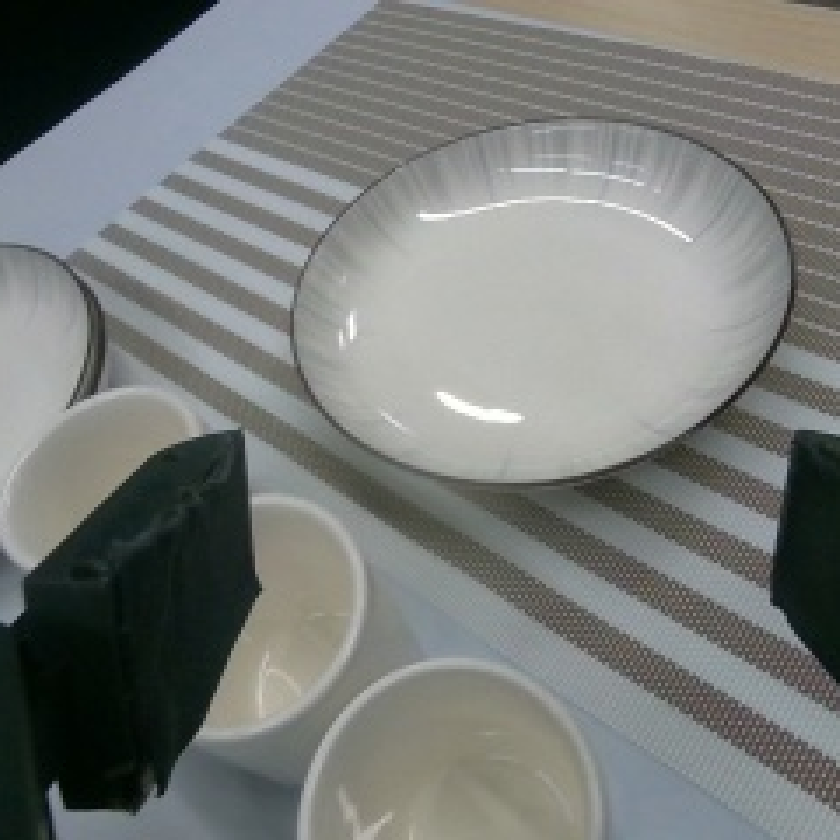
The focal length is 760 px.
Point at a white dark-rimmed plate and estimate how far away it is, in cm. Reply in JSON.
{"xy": [544, 299], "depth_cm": 31.1}
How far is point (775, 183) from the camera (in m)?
0.324
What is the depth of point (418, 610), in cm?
24.7
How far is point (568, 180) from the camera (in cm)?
32.9
